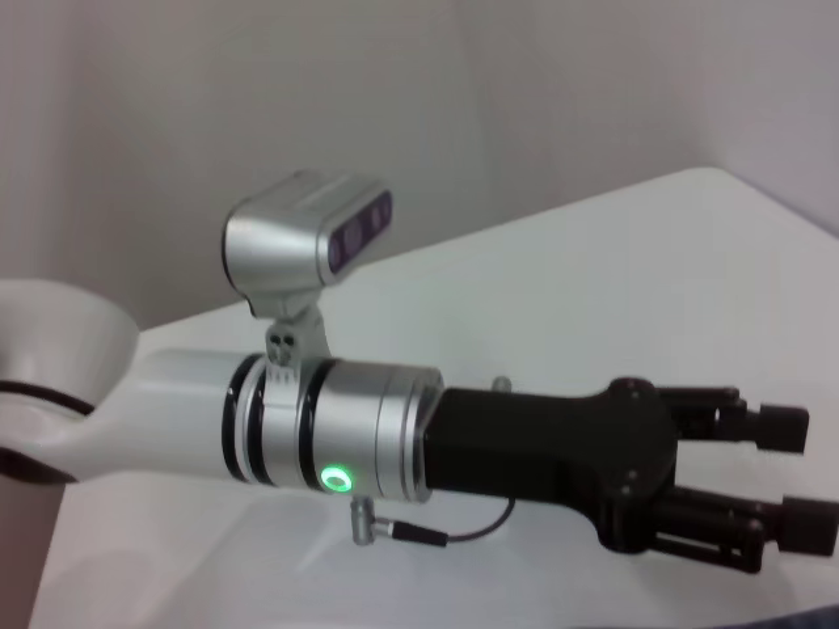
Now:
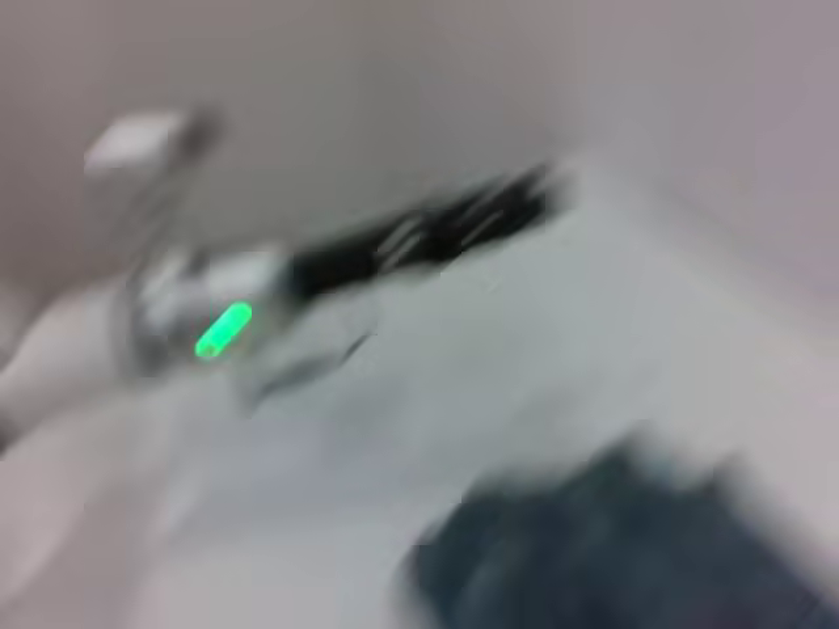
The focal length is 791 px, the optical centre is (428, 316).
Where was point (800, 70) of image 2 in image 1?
out of view
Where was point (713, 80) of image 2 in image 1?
out of view
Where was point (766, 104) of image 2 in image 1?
out of view
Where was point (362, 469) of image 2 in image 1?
[417, 577]
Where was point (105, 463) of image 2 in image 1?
[133, 537]
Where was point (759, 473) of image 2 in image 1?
out of view
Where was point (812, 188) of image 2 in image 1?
out of view
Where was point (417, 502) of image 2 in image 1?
out of view
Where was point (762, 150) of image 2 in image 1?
out of view
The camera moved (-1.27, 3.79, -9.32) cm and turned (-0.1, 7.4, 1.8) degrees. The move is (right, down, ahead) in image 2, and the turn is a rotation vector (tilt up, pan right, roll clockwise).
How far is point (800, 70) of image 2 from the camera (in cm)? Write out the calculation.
Match in image 1: out of view, so can't triangulate
Depth: about 55.2 cm
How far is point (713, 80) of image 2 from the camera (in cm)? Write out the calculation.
Match in image 1: out of view, so can't triangulate
Depth: about 63.8 cm
